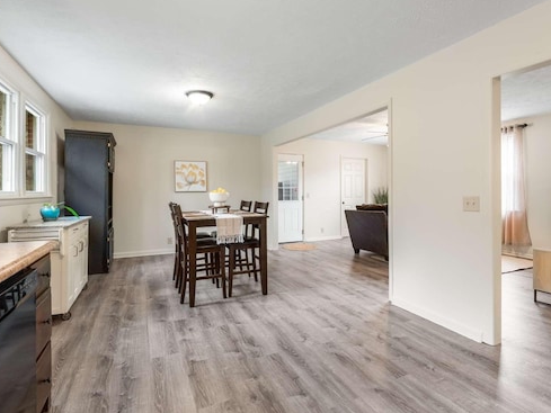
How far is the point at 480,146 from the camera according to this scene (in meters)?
2.34

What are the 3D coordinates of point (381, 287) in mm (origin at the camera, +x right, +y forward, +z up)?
(1254, 3702, -957)

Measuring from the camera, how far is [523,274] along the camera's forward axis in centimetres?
427

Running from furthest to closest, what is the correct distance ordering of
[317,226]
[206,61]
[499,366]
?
1. [317,226]
2. [206,61]
3. [499,366]

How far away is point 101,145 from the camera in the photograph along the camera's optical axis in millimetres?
4228

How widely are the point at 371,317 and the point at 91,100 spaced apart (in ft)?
14.0

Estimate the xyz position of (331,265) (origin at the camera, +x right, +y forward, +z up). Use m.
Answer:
(0.88, 4.88, -0.91)

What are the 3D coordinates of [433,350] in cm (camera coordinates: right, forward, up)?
(114, 227, -104)

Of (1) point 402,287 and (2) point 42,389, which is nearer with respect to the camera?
(2) point 42,389

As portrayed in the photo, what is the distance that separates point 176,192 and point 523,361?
531 centimetres

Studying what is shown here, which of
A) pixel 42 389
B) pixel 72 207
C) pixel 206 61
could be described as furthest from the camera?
pixel 72 207

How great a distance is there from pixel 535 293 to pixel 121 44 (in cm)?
460

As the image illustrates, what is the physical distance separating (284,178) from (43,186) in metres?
4.49

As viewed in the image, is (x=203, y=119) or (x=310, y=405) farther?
(x=203, y=119)

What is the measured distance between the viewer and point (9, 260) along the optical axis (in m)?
1.16

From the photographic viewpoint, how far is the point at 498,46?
2.20m

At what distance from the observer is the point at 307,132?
4797mm

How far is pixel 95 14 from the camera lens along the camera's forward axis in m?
2.03

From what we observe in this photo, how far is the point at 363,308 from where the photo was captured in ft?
10.0

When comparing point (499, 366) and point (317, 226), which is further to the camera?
point (317, 226)

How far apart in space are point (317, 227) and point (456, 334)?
4.87 m

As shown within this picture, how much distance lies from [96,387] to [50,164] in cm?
320

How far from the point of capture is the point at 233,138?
632 centimetres
